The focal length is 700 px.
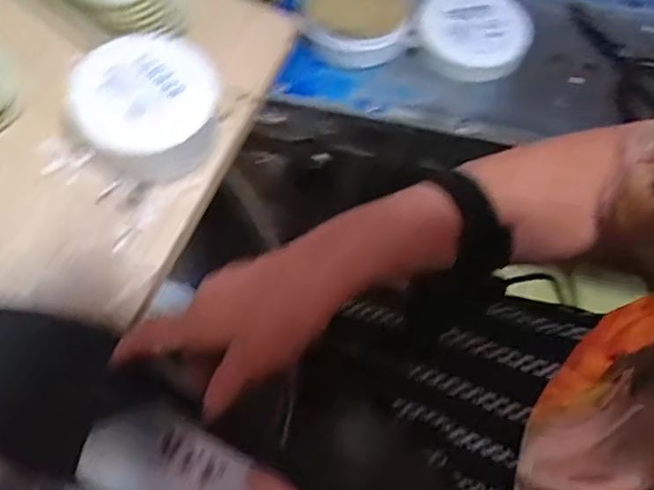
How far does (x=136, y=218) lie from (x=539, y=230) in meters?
0.297

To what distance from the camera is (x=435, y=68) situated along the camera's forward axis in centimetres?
63.1

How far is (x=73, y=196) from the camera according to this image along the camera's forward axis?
531 millimetres

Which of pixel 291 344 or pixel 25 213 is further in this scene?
pixel 25 213

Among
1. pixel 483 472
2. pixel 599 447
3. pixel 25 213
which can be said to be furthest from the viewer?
pixel 25 213

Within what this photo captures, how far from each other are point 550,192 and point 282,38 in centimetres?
33.5

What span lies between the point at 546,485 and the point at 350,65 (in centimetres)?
42.8

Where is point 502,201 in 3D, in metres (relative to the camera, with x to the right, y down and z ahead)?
(0.102, -0.025, 0.404)

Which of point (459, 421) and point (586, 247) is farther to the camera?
point (459, 421)

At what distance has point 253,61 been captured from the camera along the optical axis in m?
0.677

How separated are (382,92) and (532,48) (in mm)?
149

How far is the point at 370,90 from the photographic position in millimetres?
631

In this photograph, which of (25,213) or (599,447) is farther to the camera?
(25,213)

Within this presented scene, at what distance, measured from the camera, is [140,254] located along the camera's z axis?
19.21 inches

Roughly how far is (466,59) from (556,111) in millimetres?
95

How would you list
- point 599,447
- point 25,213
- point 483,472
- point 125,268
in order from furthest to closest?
point 25,213, point 483,472, point 125,268, point 599,447

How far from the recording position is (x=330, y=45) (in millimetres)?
627

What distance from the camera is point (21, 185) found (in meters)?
0.646

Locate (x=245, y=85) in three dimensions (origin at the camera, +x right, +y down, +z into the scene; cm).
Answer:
(-8.3, -16.3, 70.7)

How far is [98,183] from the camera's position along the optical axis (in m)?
0.524

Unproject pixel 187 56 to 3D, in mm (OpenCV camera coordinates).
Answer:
(-105, -142, 521)

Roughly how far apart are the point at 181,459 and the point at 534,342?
277 mm

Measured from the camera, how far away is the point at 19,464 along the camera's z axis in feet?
1.350
